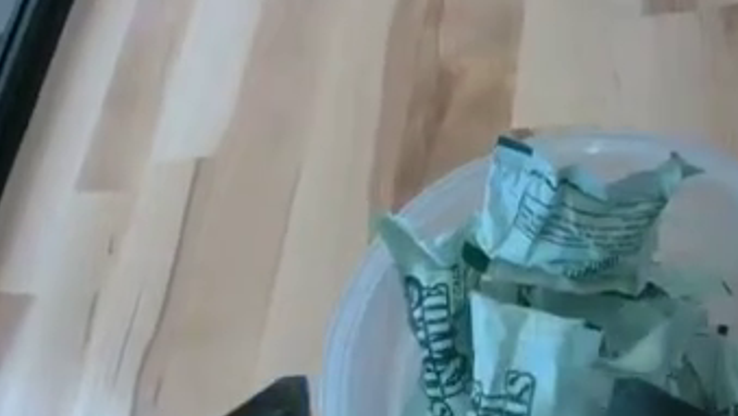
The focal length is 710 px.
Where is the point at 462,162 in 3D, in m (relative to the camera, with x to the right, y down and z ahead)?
(0.035, -0.016, 0.264)

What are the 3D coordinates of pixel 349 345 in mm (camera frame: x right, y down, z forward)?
(-4, 31, 157)

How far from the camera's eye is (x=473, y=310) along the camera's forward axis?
140 mm

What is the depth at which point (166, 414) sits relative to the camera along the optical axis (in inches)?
10.70

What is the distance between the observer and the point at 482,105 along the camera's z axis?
27.2 cm

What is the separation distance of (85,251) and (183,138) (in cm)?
6.9

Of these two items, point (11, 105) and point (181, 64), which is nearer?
point (181, 64)

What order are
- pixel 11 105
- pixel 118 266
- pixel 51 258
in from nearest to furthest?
1. pixel 118 266
2. pixel 51 258
3. pixel 11 105

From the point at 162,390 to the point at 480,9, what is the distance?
19.9 cm

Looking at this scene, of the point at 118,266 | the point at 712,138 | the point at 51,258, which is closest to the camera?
the point at 712,138

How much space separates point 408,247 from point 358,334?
0.024m

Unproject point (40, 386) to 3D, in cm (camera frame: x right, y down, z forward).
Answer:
(-14.4, 7.8, 30.7)

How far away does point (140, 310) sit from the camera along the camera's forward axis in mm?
301

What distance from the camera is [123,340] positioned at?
11.73 inches

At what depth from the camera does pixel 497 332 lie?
13.6cm

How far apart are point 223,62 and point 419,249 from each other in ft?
0.741

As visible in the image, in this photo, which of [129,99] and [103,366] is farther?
[129,99]

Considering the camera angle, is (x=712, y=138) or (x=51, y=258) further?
(x=51, y=258)

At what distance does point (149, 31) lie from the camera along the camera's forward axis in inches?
15.02

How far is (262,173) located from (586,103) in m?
0.135

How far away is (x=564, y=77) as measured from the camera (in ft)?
0.858

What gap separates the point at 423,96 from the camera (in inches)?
11.25

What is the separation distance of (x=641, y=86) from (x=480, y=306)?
14.4 cm
